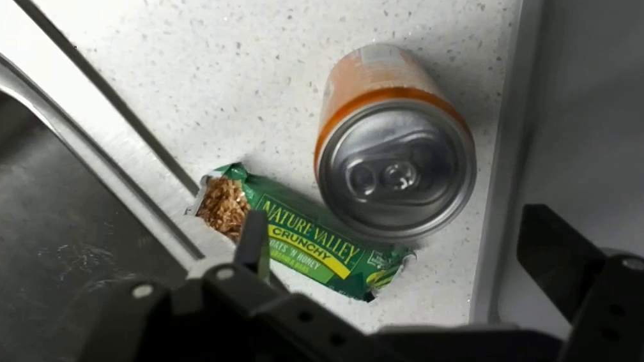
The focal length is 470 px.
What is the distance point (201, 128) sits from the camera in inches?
10.43

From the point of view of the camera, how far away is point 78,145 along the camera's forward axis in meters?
0.271

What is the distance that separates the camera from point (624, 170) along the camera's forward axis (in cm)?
26.6

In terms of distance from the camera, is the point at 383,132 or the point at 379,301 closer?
the point at 383,132

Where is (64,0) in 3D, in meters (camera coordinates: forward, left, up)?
(0.239, 0.134, 0.094)

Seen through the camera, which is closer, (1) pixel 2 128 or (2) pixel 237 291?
(2) pixel 237 291

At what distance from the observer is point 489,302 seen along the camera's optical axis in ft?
0.979

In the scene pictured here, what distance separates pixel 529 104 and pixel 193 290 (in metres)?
0.208

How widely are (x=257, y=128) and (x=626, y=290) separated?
0.196 metres

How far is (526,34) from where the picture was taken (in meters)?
0.233

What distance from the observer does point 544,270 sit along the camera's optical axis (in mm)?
146

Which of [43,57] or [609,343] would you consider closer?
[609,343]

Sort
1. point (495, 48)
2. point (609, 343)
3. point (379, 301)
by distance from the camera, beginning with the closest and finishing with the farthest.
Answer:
1. point (609, 343)
2. point (495, 48)
3. point (379, 301)

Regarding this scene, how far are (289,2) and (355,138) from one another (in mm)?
113

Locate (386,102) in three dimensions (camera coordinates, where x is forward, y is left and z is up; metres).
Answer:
(0.153, -0.021, 0.026)

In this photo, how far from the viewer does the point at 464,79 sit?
24.7 centimetres

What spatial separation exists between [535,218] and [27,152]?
351 mm

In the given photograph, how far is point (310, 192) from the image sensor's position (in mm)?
277

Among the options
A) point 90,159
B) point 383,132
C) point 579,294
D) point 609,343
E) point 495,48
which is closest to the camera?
point 609,343

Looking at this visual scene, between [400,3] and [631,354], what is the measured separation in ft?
0.628

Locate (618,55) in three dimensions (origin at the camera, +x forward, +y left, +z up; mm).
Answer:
(241, -149, 63)

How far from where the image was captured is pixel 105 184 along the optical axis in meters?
0.283

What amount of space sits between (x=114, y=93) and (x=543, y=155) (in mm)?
241
